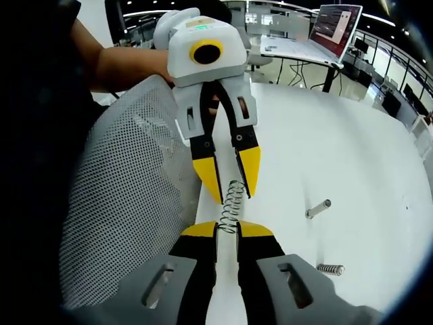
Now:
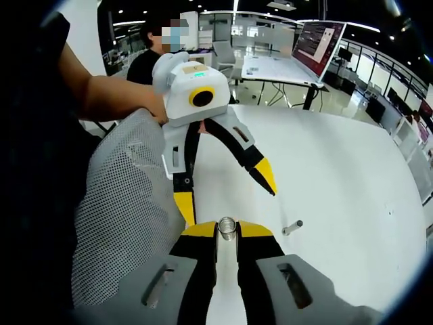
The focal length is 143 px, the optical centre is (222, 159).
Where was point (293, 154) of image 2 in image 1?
[316, 133]
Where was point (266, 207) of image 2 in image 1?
[288, 186]
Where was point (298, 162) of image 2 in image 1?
[321, 142]
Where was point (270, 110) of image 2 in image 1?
[289, 89]
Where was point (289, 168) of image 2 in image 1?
[312, 146]
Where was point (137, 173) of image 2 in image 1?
[146, 141]
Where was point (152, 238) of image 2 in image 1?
[159, 217]
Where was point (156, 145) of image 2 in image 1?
[170, 113]
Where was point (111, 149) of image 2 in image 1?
[119, 114]
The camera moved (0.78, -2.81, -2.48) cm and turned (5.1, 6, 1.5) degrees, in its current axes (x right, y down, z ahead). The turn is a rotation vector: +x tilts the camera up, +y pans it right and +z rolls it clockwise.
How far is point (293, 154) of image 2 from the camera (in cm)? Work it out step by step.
In image 1: (316, 133)
Lens distortion: too large to triangulate
Depth by eye ≈ 34.0 cm
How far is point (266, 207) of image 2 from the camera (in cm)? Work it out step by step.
In image 1: (288, 186)
Lens distortion: too large to triangulate
Depth by eye ≈ 25.4 cm
